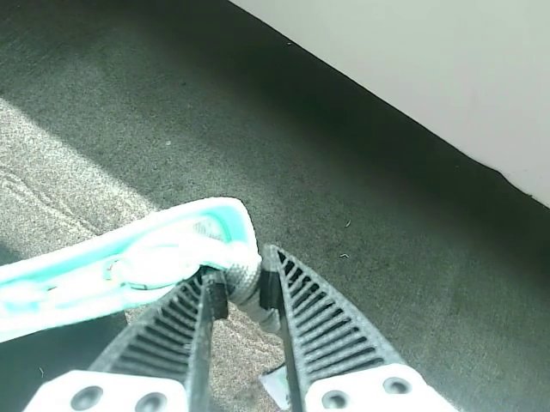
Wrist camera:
point 9,183 distance from viewpoint - 27.4 centimetres
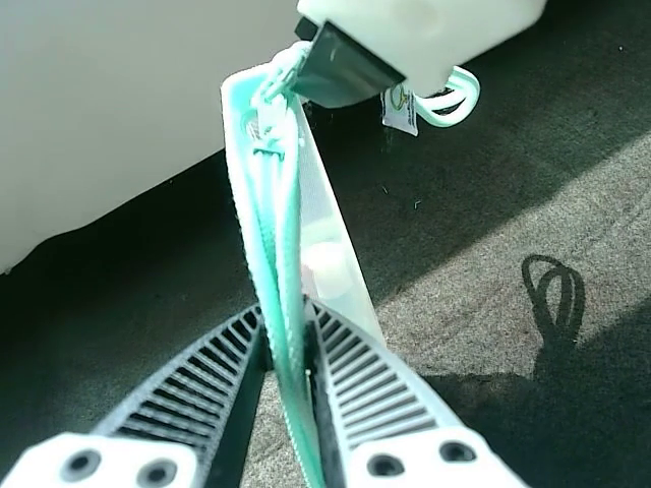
point 599,437 distance from viewpoint - 26.9 centimetres
